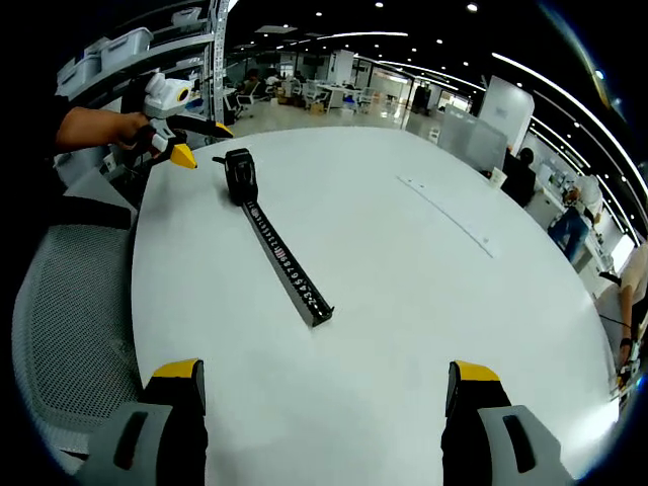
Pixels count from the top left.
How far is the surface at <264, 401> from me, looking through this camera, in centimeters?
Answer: 16.0
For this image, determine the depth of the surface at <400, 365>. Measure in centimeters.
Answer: 19.7
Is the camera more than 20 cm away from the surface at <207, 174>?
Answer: yes
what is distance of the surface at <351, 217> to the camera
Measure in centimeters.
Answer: 33.9
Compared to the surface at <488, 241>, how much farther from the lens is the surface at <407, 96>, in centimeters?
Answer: 389.5
